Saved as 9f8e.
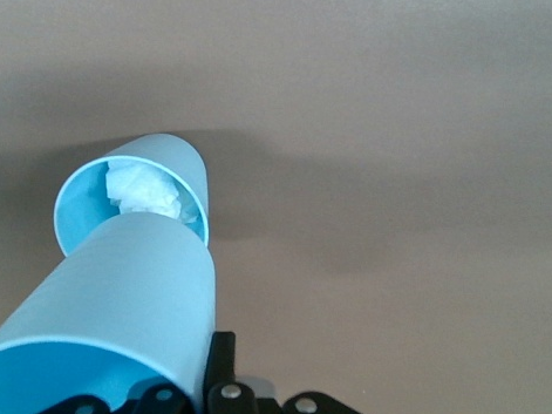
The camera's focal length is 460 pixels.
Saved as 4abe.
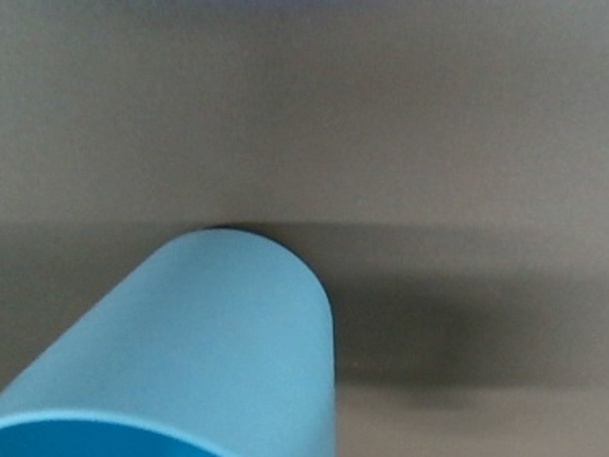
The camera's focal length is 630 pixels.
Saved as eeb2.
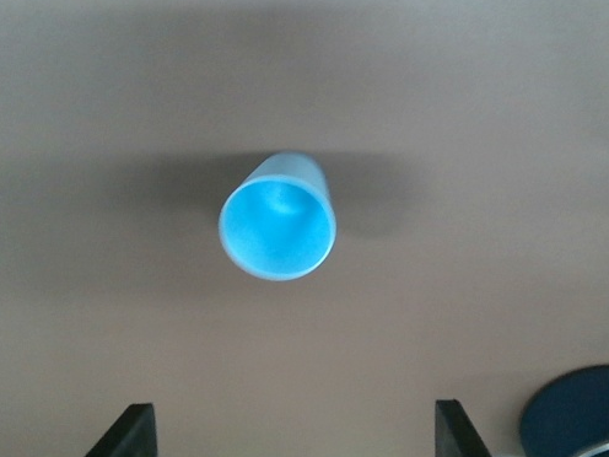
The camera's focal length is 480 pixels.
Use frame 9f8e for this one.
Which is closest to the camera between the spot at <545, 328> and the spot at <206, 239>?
The spot at <206, 239>.
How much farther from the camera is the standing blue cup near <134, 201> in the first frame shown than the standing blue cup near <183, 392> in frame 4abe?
4.2 inches.
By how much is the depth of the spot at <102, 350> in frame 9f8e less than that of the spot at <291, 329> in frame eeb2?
11.2 inches.
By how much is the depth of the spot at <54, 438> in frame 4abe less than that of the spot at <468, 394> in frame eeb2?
12.8 inches.
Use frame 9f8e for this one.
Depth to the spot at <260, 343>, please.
Around 13.6 inches.
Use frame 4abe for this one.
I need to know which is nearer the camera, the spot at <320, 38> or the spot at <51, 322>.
The spot at <320, 38>.
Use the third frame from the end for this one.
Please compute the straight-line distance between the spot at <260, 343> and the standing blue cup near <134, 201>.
Around 6.9 inches.
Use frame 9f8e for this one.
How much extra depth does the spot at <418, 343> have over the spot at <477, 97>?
Around 2.9 inches.
